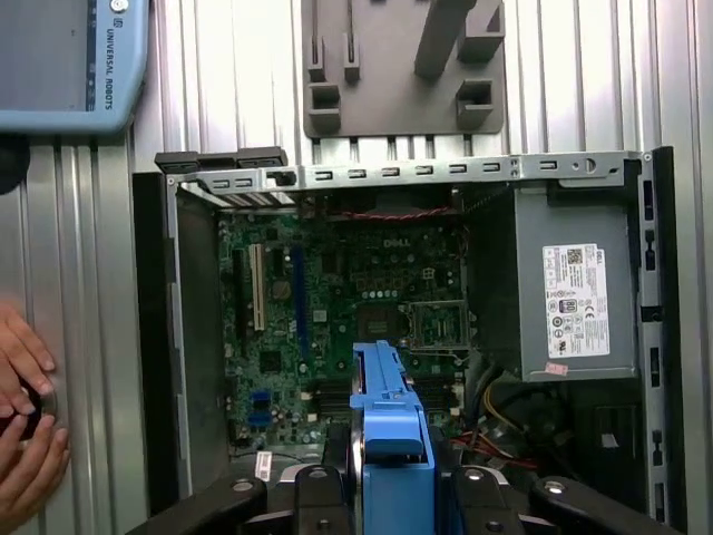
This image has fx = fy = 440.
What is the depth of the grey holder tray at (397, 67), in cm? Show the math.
Physical span ≈ 20.5 cm
Edge pixels: (304, 69), (504, 69)
Span in pixels = 504 − 304 = 200 px
Distance from the camera = focal length × physical span / span in pixels = 440 × 20.5 / 200 = 45.1 cm
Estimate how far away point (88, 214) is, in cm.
46.5
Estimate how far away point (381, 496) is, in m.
0.120
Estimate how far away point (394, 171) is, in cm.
28.8
